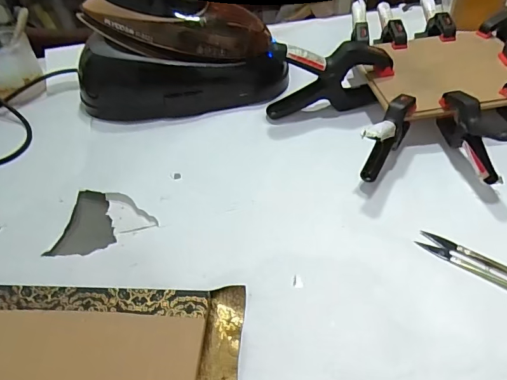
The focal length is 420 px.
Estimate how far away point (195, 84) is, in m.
0.54
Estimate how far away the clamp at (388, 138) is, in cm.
46.5
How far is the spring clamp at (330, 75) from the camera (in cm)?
54.4
